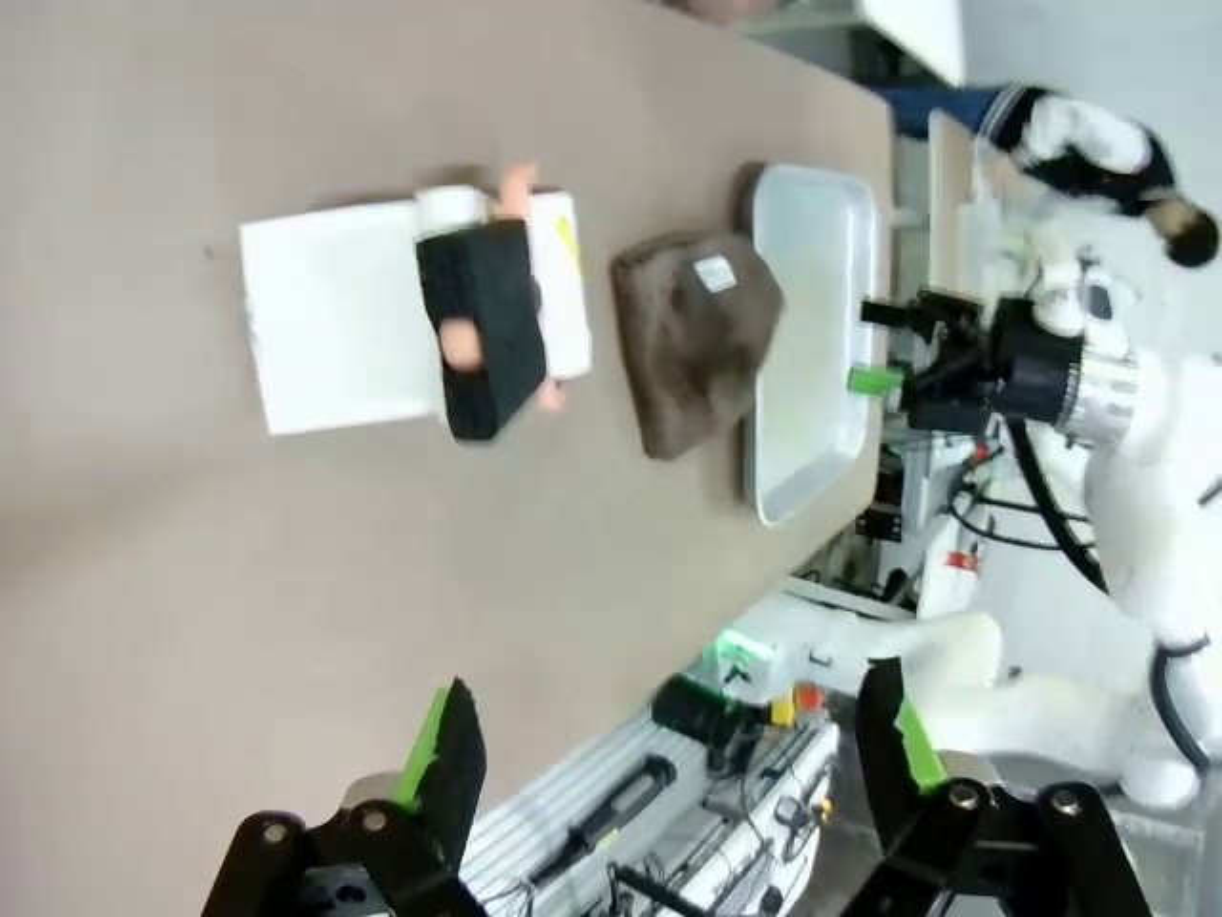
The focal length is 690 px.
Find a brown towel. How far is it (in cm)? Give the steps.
Location: (697, 297)
Endpoints: (687, 234), (720, 428)
Size in pixels = sqrt((720 - 687)^2 + (428 - 234)^2) = 197 px
Actual size ≈ 16.0 cm
Distance = focal length * actual size / size in pixels = 690 * 16.0 / 197 = 56.0 cm
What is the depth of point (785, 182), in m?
0.624
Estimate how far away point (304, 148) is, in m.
0.293
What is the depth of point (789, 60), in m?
0.612
